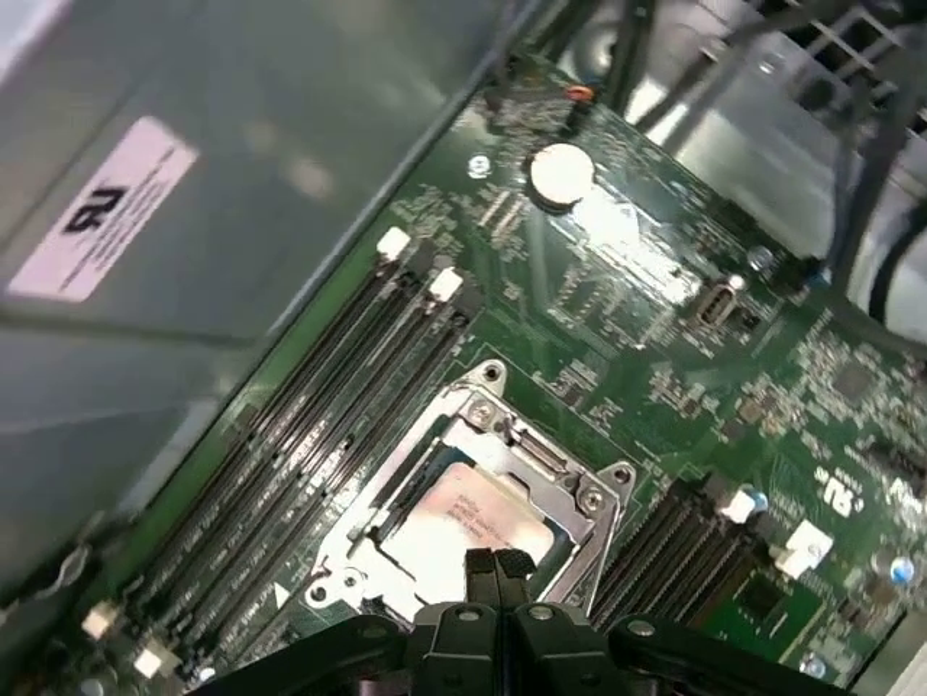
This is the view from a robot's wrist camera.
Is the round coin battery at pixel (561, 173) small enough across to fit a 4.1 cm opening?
yes
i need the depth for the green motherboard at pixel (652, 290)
approx. 195 mm
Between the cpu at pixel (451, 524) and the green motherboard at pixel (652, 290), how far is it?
approx. 103 mm
